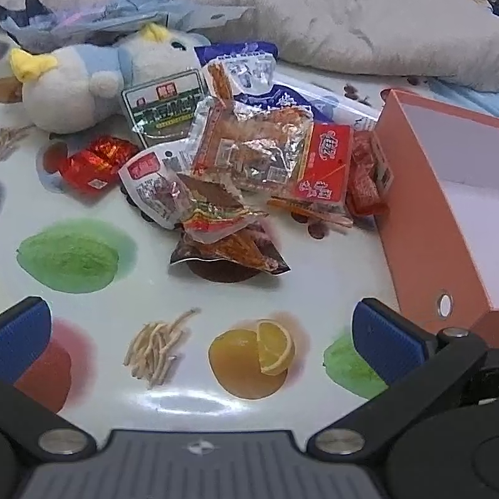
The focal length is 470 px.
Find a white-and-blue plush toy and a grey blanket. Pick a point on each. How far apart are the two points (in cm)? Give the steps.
White-and-blue plush toy: pixel (73, 86), depth ≈ 46.8 cm
Grey blanket: pixel (383, 18), depth ≈ 77.1 cm
Gap across the image ≈ 50.6 cm
Depth gap = 77.1 - 46.8 = 30.3 cm
Distance = √(gap across the image² + depth gap²) = √(50.6² + 30.3²) = 59.0 cm
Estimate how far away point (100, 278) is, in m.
0.40
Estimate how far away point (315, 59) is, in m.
0.72
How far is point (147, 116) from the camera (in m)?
0.50
